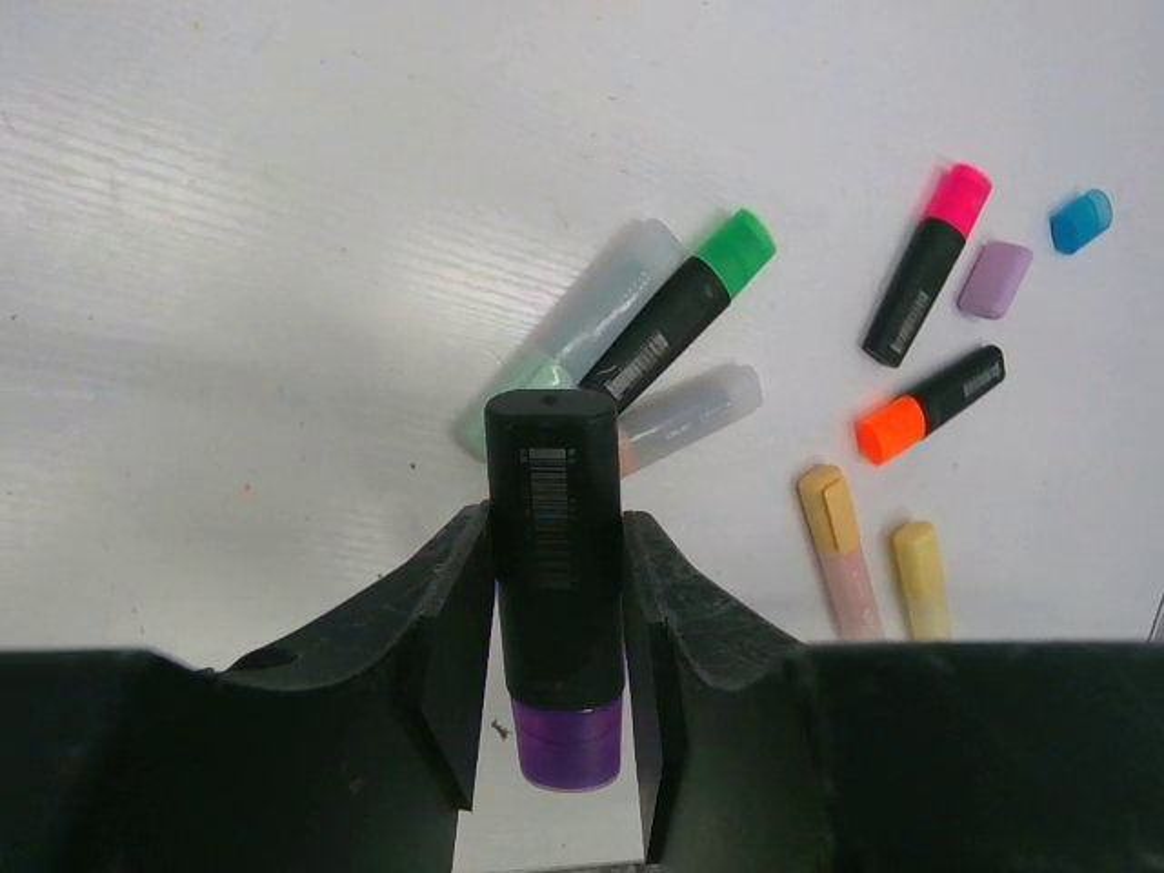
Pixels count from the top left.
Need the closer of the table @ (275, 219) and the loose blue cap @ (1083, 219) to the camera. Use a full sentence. Looking at the table @ (275, 219) and the loose blue cap @ (1083, 219), the camera sits closer to the table.
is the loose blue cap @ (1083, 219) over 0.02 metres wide Yes.
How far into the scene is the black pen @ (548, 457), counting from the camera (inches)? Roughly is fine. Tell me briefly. The black pen @ (548, 457) is at a depth of 5 inches.
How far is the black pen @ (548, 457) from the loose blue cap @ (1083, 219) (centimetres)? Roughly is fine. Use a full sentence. The distance from the black pen @ (548, 457) to the loose blue cap @ (1083, 219) is 41 centimetres.
